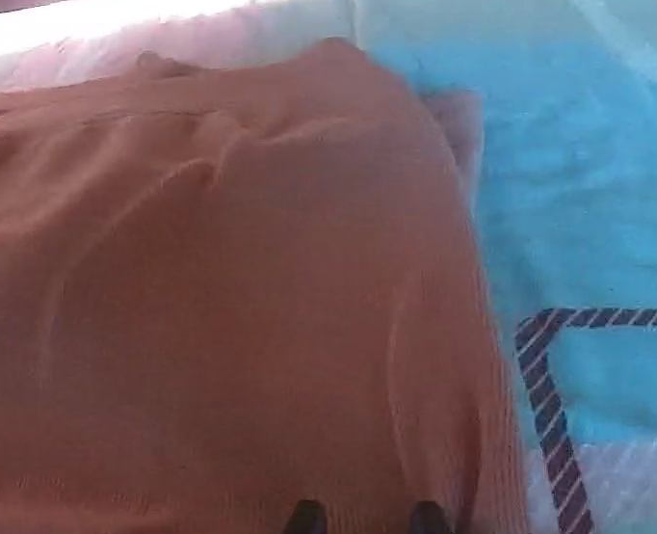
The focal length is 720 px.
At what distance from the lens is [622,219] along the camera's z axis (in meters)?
0.25

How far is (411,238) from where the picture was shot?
196 mm

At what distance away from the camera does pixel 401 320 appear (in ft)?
0.56

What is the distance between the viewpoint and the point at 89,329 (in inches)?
7.00

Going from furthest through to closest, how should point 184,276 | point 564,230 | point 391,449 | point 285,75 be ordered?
point 285,75 > point 564,230 > point 184,276 > point 391,449

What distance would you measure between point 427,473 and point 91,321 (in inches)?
3.71

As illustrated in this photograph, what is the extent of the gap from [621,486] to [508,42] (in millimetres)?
294

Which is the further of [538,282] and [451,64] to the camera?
[451,64]

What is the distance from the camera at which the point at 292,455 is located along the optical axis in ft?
0.49

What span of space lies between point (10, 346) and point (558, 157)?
0.22 m

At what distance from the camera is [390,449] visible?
147 mm

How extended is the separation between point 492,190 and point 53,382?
0.17 metres

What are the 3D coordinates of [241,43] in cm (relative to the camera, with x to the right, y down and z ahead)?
(-5.3, -13.4, 41.5)

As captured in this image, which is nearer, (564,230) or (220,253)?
(220,253)

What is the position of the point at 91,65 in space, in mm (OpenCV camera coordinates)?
(-145, -126, 414)

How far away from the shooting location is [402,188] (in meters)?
0.22

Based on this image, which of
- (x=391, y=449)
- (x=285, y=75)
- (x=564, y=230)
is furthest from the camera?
(x=285, y=75)

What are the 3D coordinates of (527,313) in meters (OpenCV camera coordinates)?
(0.061, 0.014, 0.215)

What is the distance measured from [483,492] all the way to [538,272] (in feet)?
0.36

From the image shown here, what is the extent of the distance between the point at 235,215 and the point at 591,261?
0.12 metres

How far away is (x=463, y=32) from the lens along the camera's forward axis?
0.41m

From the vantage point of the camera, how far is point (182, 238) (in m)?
0.20

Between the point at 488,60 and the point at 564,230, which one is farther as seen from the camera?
the point at 488,60
